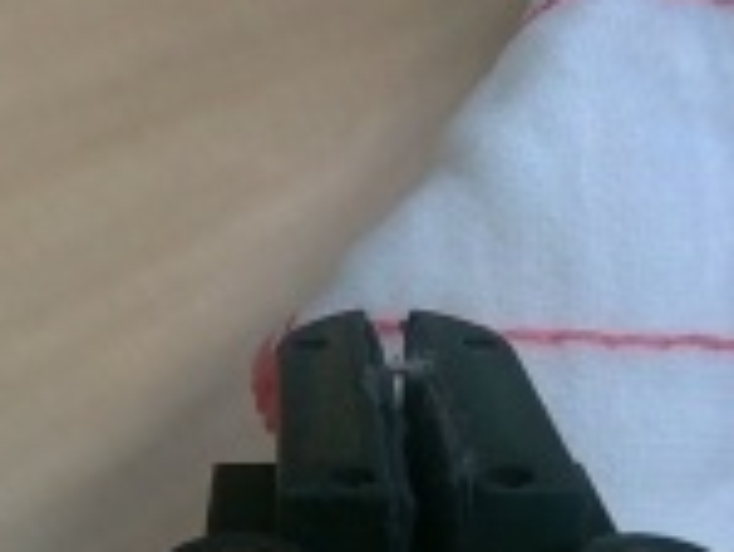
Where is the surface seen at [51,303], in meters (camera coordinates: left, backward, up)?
(0.048, -0.158, -0.004)

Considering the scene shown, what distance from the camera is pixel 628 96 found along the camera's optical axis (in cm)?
14.3

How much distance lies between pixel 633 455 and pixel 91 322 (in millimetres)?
81

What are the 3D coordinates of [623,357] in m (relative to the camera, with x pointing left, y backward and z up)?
(-0.029, -0.124, -0.009)

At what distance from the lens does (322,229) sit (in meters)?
0.172

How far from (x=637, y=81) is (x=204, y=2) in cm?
8.6

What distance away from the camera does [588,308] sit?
0.126 m

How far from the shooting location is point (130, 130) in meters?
0.178

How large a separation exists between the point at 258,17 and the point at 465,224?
0.262 ft

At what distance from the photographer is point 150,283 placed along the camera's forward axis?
0.533 ft

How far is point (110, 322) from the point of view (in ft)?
0.517

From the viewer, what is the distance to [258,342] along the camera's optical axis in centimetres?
15.9

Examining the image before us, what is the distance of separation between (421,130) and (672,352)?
7.4 cm

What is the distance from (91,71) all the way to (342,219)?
5.2 cm

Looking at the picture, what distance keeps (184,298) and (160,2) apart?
0.063m

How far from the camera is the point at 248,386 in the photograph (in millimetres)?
155

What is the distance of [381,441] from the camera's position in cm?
8.4

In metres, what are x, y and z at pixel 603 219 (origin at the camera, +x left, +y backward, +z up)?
(-0.028, -0.132, 0.007)
